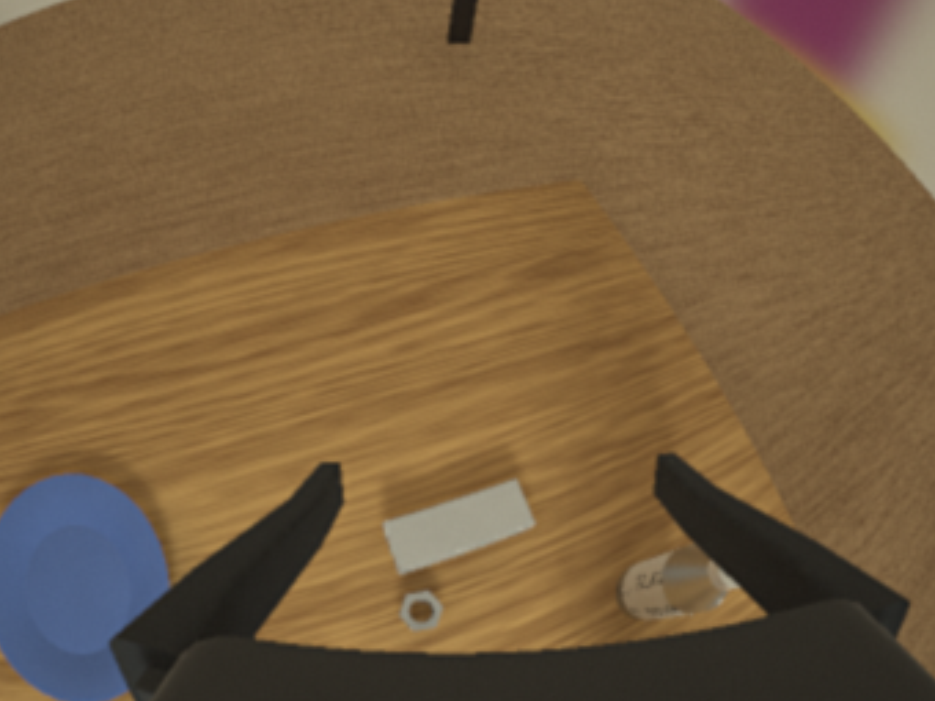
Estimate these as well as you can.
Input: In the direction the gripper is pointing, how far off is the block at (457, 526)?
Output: 0.251 meters in the pointing direction.
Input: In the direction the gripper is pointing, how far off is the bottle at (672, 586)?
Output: 0.165 meters in the pointing direction.
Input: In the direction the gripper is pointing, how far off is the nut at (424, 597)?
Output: 0.215 meters in the pointing direction.
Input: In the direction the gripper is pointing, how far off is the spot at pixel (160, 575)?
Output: 0.183 meters in the pointing direction.
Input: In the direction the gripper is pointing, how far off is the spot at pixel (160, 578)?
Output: 0.182 meters in the pointing direction.
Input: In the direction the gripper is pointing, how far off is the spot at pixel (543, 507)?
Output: 0.297 meters in the pointing direction.
